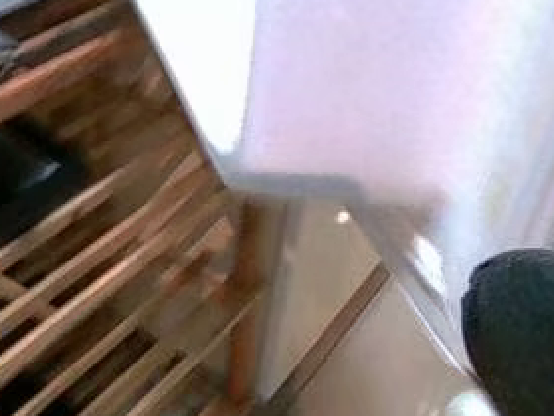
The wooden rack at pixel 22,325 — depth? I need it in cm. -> ~52.2 cm
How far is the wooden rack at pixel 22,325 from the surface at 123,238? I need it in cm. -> ~10.0 cm
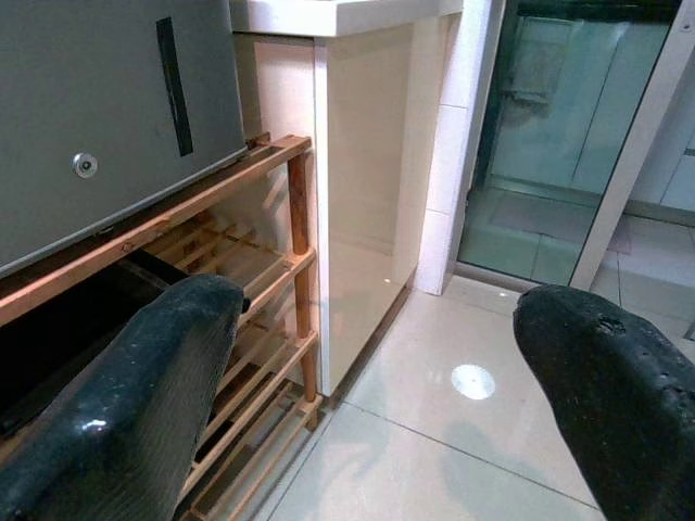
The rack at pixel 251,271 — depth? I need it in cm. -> ~70.6 cm
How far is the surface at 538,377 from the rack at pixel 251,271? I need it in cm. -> ~64.3 cm
